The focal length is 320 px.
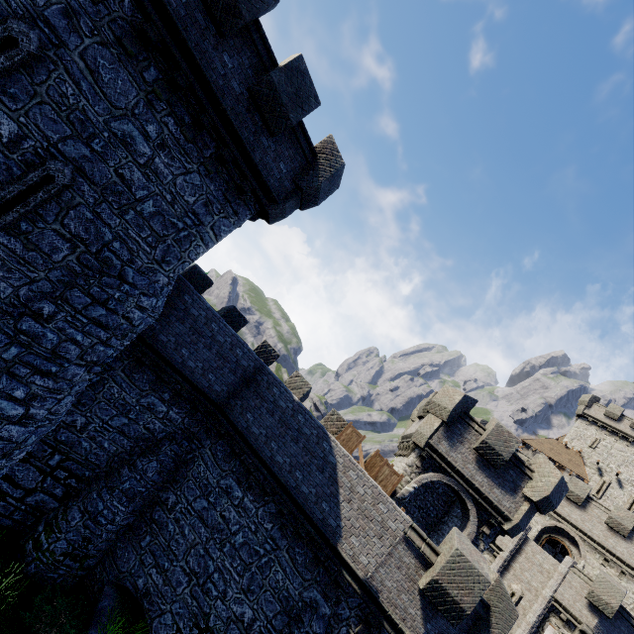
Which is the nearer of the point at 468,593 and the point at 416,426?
the point at 468,593

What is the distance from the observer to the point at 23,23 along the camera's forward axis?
21.5 ft

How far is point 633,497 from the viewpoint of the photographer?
34469mm

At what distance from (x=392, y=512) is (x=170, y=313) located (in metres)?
11.1

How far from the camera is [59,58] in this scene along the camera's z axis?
7.04 metres

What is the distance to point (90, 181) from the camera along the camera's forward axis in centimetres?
808

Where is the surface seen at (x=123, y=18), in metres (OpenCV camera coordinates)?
(-4.50, -6.93, 7.36)

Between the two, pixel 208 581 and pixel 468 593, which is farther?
pixel 208 581

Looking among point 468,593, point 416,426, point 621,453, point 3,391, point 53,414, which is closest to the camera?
point 3,391

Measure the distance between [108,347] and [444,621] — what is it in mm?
14227

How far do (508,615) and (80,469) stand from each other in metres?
16.9

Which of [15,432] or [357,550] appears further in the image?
[357,550]

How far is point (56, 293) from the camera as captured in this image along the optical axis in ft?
27.8

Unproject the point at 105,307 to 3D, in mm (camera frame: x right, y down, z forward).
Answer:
(-6041, -269, 9055)

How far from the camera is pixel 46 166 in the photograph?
24.4ft

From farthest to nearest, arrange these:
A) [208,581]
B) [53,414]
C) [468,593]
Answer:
1. [208,581]
2. [468,593]
3. [53,414]

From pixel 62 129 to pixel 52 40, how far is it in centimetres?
171

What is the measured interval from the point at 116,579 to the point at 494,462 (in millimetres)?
16796

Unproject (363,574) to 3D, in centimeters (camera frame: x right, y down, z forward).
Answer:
(160, 892, 1100)

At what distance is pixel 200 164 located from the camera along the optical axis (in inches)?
368

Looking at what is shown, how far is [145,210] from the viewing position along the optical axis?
897cm

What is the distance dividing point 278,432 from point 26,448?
25.9 ft

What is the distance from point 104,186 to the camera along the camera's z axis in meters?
8.27
